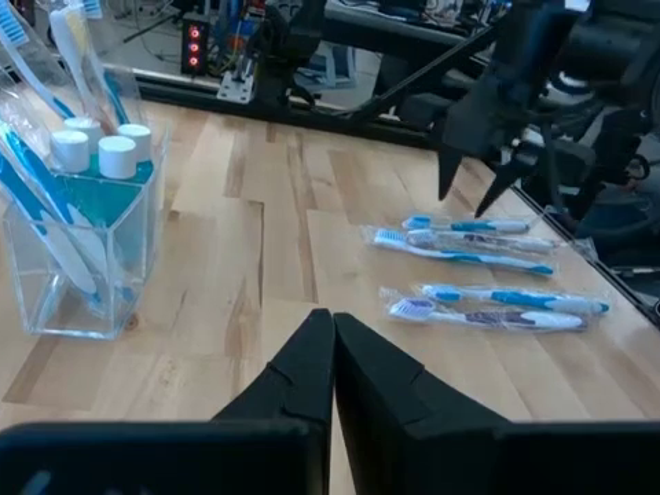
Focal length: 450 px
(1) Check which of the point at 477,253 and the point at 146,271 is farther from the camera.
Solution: the point at 477,253
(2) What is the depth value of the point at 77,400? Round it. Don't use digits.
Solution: twenty-one centimetres
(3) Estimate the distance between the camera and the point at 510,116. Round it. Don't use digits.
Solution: forty centimetres
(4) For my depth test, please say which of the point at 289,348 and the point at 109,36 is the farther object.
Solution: the point at 109,36
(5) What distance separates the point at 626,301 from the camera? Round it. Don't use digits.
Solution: forty-four centimetres
